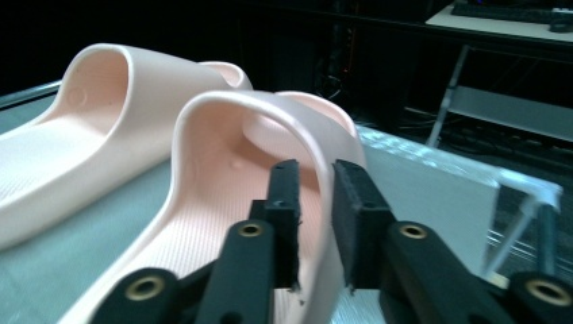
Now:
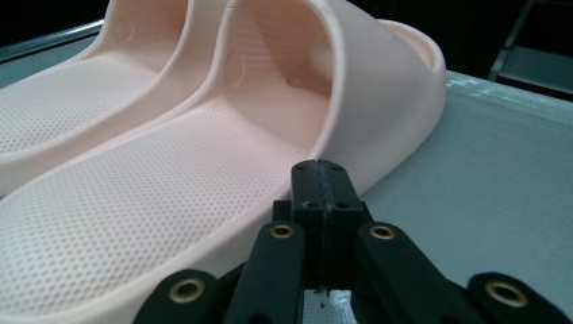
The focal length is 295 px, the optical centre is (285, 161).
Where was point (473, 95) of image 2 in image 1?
[376, 146]
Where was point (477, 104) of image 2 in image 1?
[377, 154]
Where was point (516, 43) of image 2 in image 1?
[459, 83]
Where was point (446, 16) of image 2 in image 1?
[397, 60]
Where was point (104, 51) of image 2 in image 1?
[59, 116]
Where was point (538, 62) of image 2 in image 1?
[479, 100]
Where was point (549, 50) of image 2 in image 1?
[486, 89]
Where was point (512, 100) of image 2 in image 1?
[405, 150]
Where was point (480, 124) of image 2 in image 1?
[377, 171]
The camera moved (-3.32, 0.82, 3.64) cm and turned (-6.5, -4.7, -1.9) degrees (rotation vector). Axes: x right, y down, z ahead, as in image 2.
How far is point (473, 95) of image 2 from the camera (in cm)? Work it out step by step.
Same point in image 1: (376, 146)
Lens distortion: small
Corrected for the turn = (376, 146) rotated by (6.5, 4.7, 1.9) degrees = (406, 115)
Shift in x = 406 - 473 = -67 px
Pixels from centre = 406 - 285 = 121 px
Depth = (focal length * move right - pixels from centre * move ahead) / shift = (295 * (-3.32) - 121 * 3.64) / (-67) = (-979.4 - 440.44) / (-67) = -1419.84 / (-67) = 21.2 cm
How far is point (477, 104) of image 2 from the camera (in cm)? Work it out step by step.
Same point in image 1: (377, 154)
Lens distortion: small
Corrected for the turn = (377, 154) rotated by (6.5, 4.7, 1.9) degrees = (406, 123)
Shift in x = 406 - 477 = -71 px
Pixels from centre = 406 - 285 = 121 px
Depth = (focal length * move right - pixels from centre * move ahead) / shift = (295 * (-3.32) - 121 * 3.64) / (-71) = (-979.4 - 440.44) / (-71) = -1419.84 / (-71) = 20.0 cm
